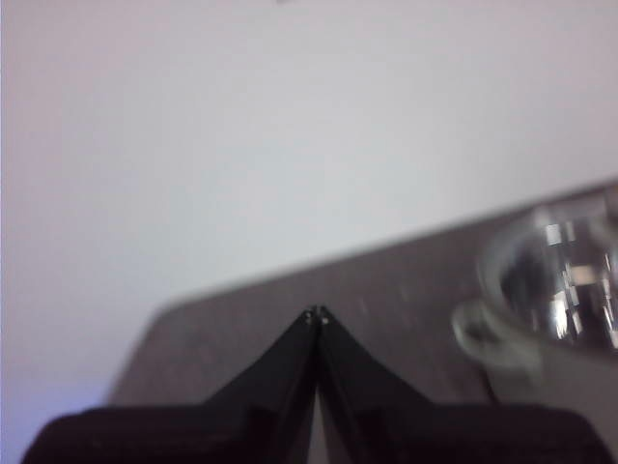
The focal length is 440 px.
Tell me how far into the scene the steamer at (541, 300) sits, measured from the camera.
Around 0.416m.

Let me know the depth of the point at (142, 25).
Somewhere near 0.672m.

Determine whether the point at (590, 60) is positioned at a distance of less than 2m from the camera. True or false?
true

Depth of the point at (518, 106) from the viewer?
0.771m or so.

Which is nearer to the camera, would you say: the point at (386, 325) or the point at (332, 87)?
Going with the point at (386, 325).

